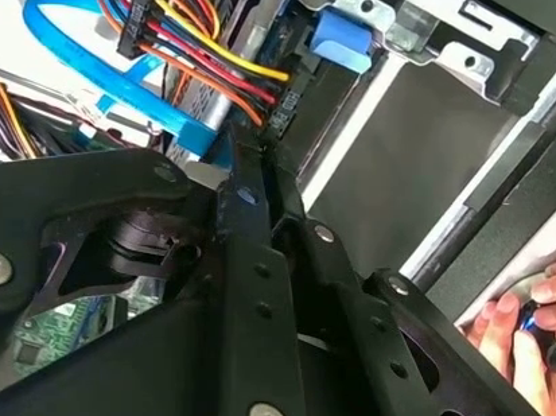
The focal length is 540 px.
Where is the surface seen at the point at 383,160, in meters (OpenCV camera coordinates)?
(0.049, -0.022, 0.258)

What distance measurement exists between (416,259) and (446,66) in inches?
2.45

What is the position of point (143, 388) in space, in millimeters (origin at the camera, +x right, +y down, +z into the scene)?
(-17, 23, 67)

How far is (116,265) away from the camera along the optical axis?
10.5 cm

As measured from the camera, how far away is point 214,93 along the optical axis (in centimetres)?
16.7

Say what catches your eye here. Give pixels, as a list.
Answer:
- blue cable (100, 74)

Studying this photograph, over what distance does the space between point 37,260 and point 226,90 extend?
0.097 m

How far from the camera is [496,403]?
99 mm

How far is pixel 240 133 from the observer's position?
0.151 meters

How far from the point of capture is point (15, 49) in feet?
0.918

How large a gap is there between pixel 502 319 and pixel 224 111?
0.347m

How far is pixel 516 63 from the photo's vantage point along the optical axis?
0.498ft

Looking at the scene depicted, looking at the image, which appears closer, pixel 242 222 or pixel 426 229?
pixel 242 222

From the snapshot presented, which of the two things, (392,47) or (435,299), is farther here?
(435,299)

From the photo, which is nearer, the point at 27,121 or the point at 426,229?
the point at 426,229

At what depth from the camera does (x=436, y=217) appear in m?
0.190

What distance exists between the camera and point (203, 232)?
112 mm

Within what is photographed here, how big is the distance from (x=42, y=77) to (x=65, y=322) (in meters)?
0.177
